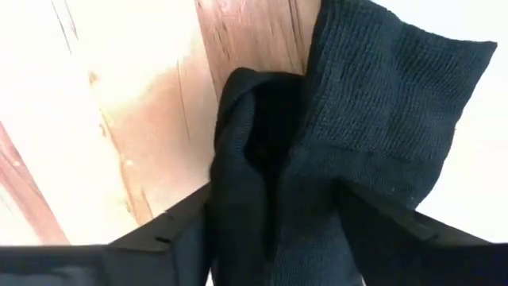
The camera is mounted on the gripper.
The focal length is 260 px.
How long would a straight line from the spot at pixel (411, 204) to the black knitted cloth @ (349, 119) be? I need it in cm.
around 5.2 cm

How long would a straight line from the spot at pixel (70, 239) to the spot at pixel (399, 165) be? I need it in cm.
around 16.8 cm

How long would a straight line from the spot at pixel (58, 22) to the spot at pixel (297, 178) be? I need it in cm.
around 11.4 cm

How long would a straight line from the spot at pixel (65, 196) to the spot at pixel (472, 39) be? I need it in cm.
around 22.0 cm

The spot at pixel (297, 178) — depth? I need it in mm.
around 97 mm

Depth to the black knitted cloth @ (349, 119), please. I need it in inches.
around 3.7 in

